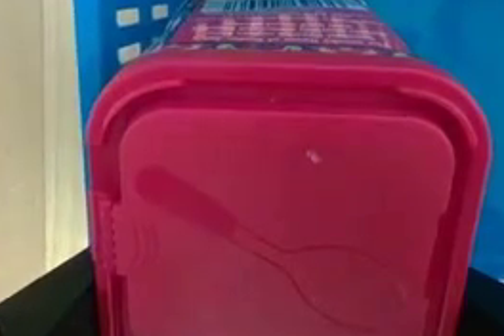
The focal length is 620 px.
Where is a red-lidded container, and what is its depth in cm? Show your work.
Position in the image: (289, 144)
Endpoints: (92, 240), (472, 240)
Span in pixels = 472 − 92 = 380 px
True span ≈ 4.6 cm
Depth = focal length × true span ÷ span in pixels = 620 × 4.6 ÷ 380 = 7.5 cm
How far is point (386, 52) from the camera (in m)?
0.076
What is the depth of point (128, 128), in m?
0.071
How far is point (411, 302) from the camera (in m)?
0.075
